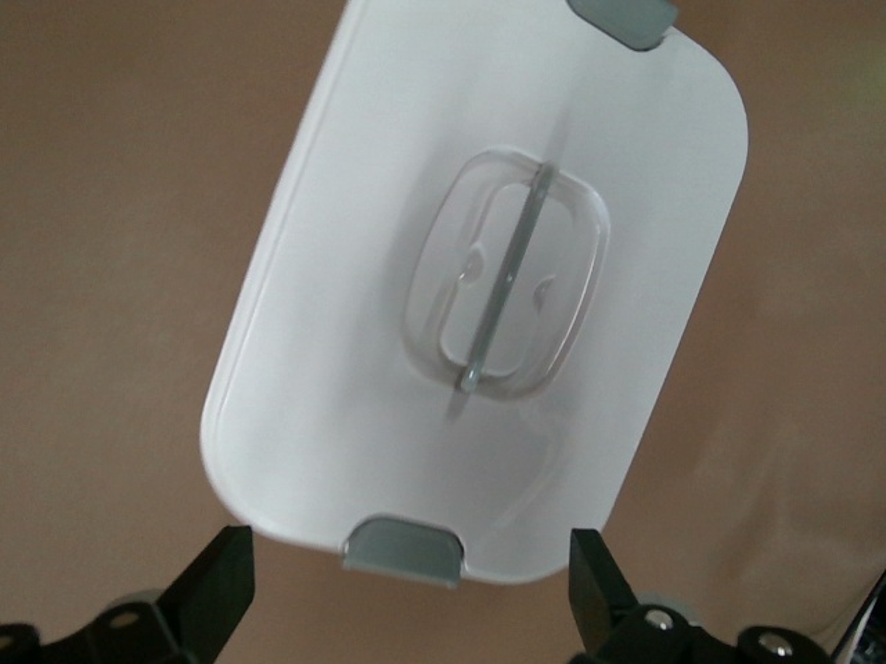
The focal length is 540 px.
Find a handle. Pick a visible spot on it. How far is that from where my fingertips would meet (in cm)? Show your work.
Where the fingertips would meet: pixel (413, 540), depth ≈ 16.4 cm
Handle: pixel (505, 291), depth ≈ 28.2 cm
Ahead = object depth − fingertip depth = 28.2 − 16.4 = 11.8 cm
Right of the fingertips ≈ 4.1 cm
Down from the fingertips ≈ -8.7 cm
Distance = √(ahead² + right² + down²) = √(11.8² + 4.1² + (-8.7)²) = 15.2 cm
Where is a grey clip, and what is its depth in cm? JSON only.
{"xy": [403, 549], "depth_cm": 27.7}
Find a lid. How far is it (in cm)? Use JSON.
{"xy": [348, 306], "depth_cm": 25.7}
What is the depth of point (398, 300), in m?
0.27
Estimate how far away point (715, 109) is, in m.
0.30
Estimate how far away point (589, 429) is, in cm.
30.8
